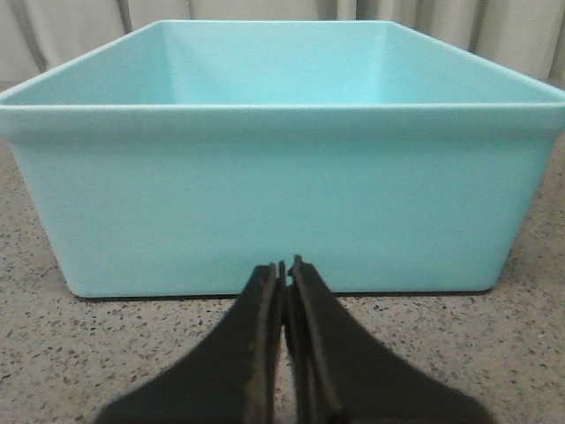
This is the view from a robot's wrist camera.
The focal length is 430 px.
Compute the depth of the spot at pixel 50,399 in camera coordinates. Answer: 171 millimeters
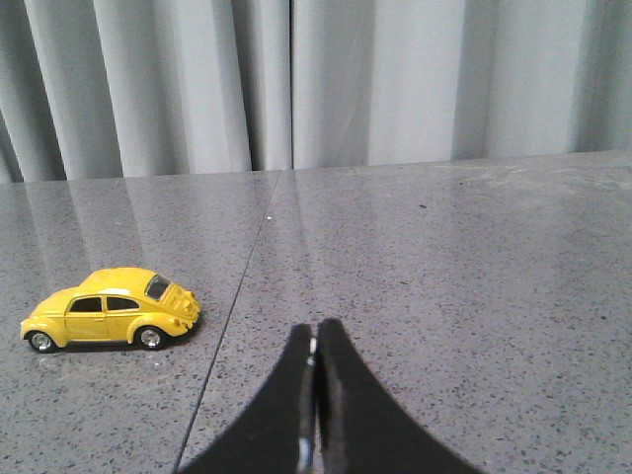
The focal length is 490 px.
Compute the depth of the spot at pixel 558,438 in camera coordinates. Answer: 217 millimeters
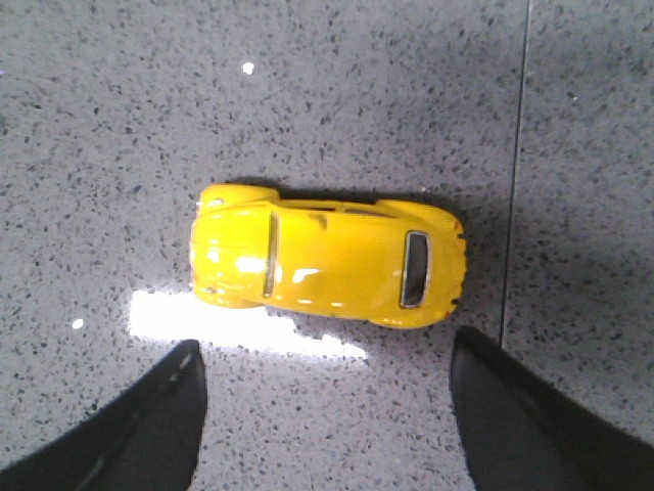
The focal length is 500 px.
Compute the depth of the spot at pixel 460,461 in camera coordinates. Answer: 202 millimeters
